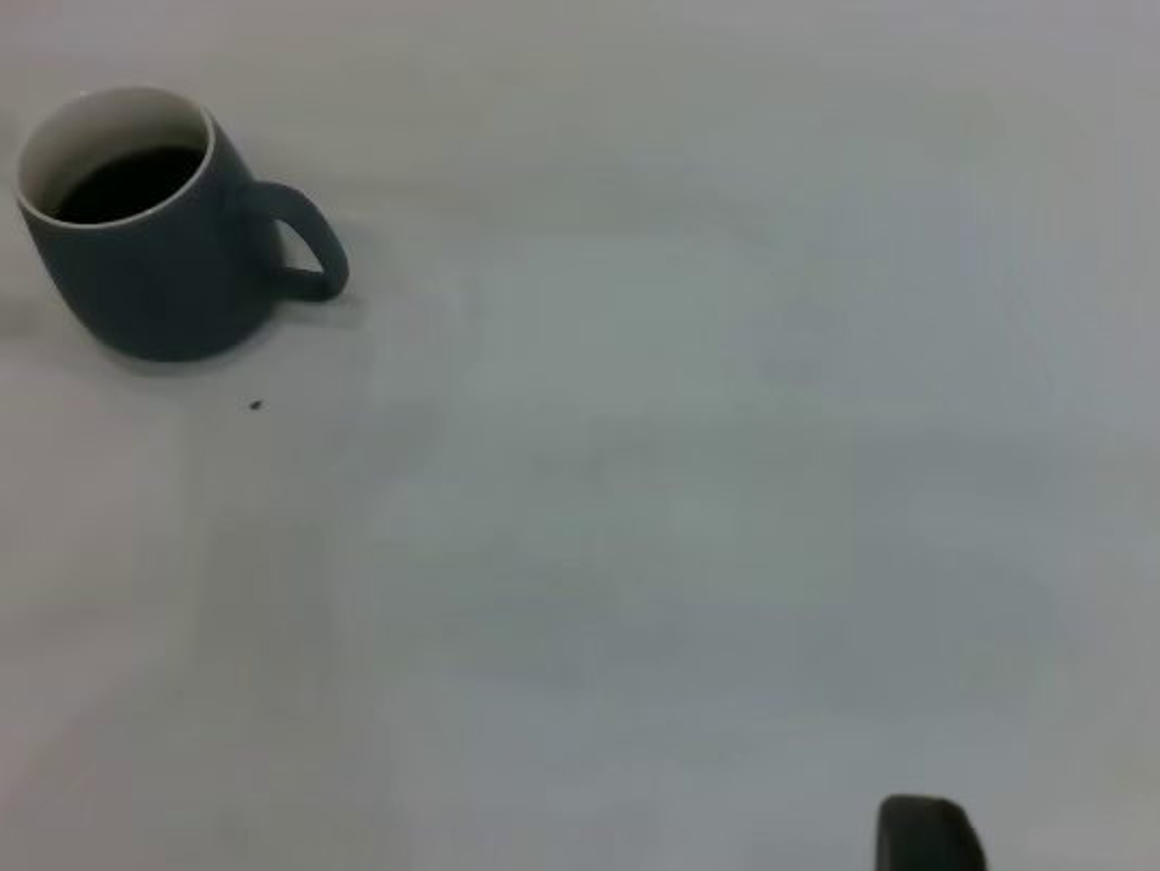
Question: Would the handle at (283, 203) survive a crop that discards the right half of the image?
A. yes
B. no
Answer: A.

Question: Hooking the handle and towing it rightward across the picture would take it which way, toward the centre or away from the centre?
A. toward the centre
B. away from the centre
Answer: A.

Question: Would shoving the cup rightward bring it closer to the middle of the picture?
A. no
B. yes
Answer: B.

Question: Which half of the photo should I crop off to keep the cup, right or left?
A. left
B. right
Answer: B.

